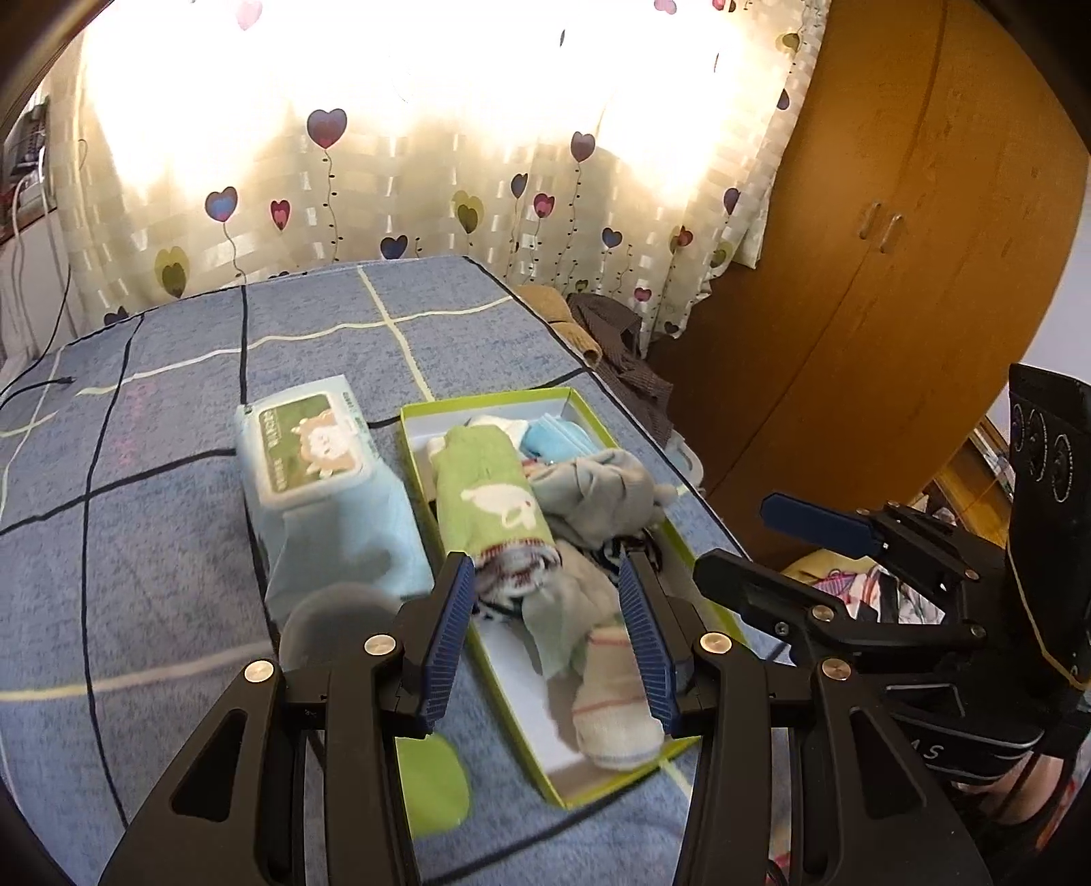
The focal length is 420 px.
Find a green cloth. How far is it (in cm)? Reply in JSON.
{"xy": [486, 506], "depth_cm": 21.2}
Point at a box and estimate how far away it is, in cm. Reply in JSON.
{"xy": [532, 705], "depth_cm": 20.6}
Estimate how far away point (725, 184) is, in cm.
67.9
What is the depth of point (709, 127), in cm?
60.4
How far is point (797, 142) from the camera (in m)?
0.605
